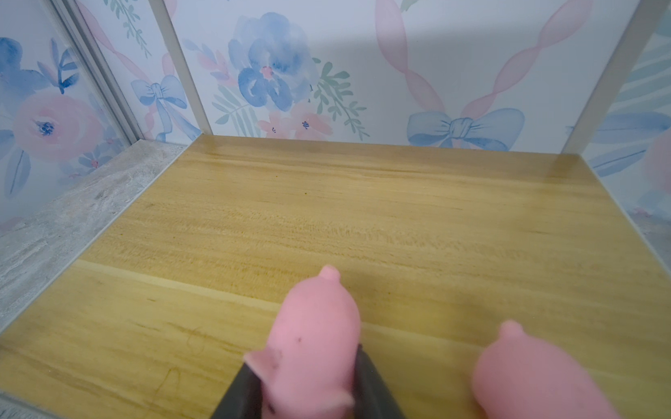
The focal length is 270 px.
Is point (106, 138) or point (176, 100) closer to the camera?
point (176, 100)

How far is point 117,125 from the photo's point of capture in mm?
588

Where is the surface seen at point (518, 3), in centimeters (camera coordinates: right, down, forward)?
(19.3, -20.7, 31.7)

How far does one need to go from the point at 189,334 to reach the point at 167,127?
61.2 cm

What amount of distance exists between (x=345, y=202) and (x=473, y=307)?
8.4 cm

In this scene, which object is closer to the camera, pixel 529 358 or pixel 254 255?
pixel 529 358

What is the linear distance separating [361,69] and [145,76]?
1.441ft

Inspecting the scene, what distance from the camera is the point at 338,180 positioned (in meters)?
0.187

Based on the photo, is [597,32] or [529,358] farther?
[597,32]

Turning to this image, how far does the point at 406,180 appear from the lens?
0.184 metres

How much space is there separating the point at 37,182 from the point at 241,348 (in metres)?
0.646

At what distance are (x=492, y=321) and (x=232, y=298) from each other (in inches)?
4.42

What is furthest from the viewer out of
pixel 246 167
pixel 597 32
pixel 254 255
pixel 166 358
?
pixel 597 32

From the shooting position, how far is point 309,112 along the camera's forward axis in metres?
0.464

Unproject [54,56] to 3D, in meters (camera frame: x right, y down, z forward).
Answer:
(-0.529, -0.272, 0.462)

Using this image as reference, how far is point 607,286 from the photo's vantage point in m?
0.130

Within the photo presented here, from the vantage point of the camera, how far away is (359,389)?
79 mm

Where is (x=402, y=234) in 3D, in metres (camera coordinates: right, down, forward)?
(0.035, 0.012, 0.152)

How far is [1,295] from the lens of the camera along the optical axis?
12.25 inches

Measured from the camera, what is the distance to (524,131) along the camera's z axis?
1.284 feet

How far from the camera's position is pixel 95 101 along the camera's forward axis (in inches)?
21.22

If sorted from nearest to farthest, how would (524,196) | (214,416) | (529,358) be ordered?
(214,416) → (529,358) → (524,196)

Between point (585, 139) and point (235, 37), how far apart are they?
1.465 ft
